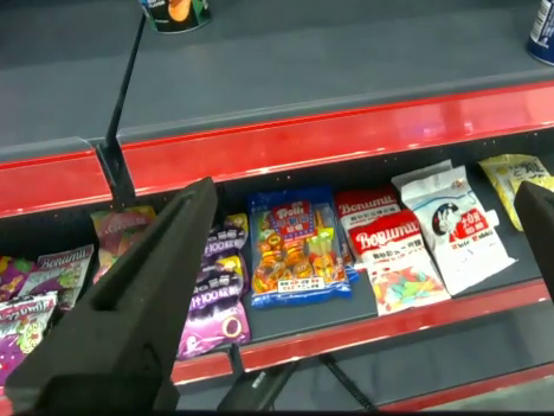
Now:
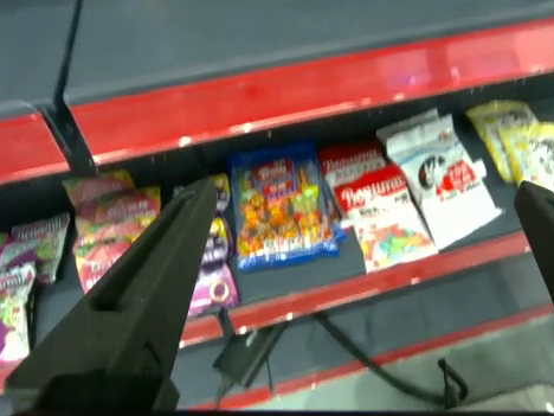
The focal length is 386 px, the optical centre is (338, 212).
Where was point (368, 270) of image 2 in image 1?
[380, 313]
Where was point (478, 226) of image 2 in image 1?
[491, 274]
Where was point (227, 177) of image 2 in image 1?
[247, 216]
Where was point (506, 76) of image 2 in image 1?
[517, 129]
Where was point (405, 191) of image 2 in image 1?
[418, 236]
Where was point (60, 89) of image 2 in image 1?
[114, 128]
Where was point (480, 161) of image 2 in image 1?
[492, 210]
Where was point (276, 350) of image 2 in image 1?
[282, 394]
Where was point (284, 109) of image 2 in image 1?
[310, 153]
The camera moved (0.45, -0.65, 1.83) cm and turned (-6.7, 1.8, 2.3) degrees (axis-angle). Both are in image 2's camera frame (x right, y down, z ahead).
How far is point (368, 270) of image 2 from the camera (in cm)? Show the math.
Match in image 1: (380, 313)
Lens distortion: small
Without the rotation = (380, 313) rotated by (6.7, -1.8, -2.3) degrees = (370, 264)
Shift in y = 264 - 270 = -6 px, too small to triangulate
Estimated depth ≈ 62.2 cm
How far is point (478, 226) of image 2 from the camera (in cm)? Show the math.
Match in image 1: (491, 274)
Lens distortion: small
Without the rotation = (491, 274) rotated by (6.7, -1.8, -2.3) degrees = (477, 222)
Shift in y = 222 - 226 = -4 px, too small to triangulate
Estimated depth ≈ 66.3 cm
